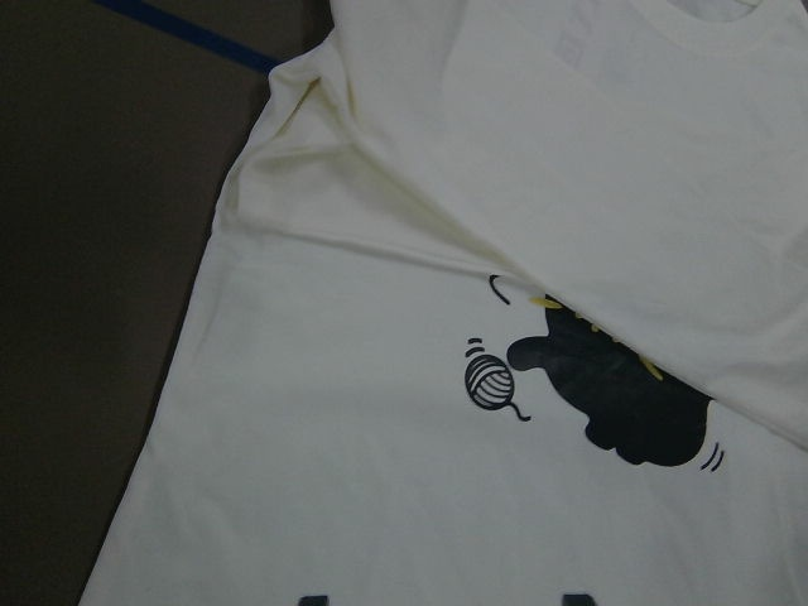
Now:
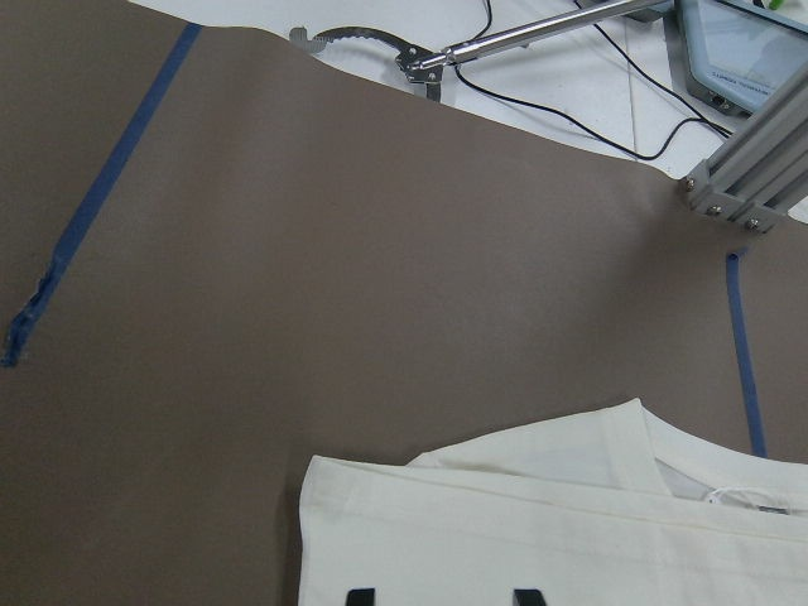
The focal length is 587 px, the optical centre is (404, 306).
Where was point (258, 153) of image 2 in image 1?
out of view
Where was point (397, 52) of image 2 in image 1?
out of view
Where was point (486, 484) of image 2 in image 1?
out of view
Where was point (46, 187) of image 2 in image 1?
out of view
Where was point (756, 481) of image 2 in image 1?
out of view
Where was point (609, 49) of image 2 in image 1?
out of view
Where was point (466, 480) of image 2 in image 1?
out of view
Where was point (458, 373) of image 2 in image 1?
out of view
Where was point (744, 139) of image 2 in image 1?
out of view
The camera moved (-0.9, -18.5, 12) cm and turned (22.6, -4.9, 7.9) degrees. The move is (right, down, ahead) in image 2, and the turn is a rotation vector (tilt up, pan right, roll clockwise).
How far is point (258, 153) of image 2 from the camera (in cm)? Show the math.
Match in image 1: out of view, so can't triangulate
Depth: about 35.3 cm
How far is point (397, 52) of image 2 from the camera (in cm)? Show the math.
Match in image 1: out of view, so can't triangulate
Depth: about 58.7 cm
